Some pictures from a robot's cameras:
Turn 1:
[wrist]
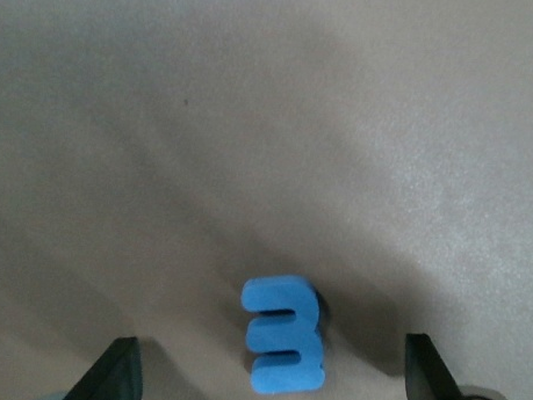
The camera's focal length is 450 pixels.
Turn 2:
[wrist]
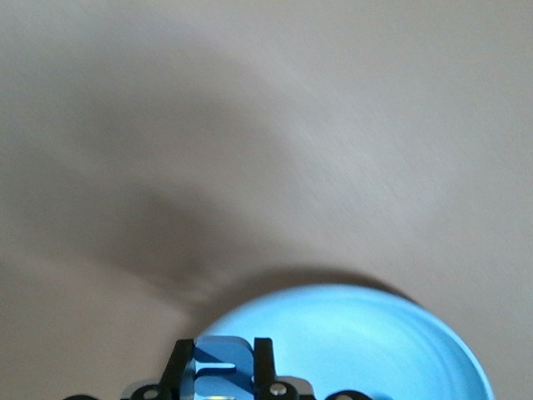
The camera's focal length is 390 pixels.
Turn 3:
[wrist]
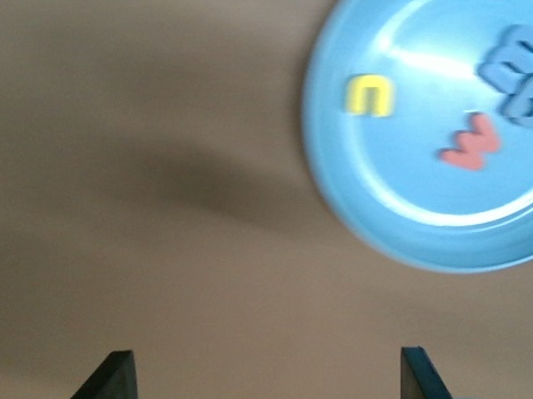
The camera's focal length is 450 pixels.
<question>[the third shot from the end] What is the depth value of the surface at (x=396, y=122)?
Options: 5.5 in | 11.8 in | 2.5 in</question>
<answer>5.5 in</answer>
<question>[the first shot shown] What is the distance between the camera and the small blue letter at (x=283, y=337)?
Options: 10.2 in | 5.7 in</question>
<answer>5.7 in</answer>
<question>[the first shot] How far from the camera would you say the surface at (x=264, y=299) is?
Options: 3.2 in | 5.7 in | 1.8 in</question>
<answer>5.7 in</answer>
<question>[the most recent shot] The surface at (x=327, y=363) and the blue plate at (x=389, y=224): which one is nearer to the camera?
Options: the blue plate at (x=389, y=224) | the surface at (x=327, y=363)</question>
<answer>the blue plate at (x=389, y=224)</answer>
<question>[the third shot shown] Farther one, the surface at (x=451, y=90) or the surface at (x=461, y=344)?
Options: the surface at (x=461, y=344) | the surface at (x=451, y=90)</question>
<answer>the surface at (x=461, y=344)</answer>
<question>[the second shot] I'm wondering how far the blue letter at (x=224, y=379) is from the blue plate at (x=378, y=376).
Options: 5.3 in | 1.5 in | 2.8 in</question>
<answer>5.3 in</answer>
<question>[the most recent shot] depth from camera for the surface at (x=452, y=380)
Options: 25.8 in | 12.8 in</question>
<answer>12.8 in</answer>
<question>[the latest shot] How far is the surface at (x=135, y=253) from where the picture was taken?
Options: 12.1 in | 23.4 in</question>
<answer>12.1 in</answer>
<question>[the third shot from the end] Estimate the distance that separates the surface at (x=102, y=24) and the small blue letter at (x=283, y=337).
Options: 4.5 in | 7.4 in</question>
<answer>4.5 in</answer>
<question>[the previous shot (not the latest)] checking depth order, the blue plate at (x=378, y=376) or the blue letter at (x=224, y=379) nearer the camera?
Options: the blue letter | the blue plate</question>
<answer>the blue letter</answer>
